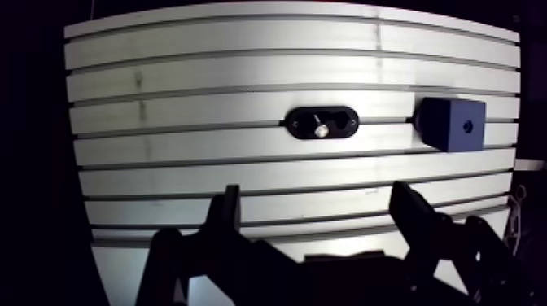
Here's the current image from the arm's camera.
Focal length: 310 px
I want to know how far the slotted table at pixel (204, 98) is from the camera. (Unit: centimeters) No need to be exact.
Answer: I'd estimate 42 centimeters.
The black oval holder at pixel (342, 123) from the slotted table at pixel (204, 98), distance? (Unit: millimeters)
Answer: It's about 192 millimeters.
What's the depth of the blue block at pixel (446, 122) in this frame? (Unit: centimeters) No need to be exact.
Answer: The blue block at pixel (446, 122) sits about 38 centimeters away.
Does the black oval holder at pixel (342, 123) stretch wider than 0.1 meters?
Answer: no
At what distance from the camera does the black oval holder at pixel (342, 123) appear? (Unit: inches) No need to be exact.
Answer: Roughly 17 inches.
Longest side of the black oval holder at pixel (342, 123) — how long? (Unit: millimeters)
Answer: Roughly 112 millimeters at its longest.
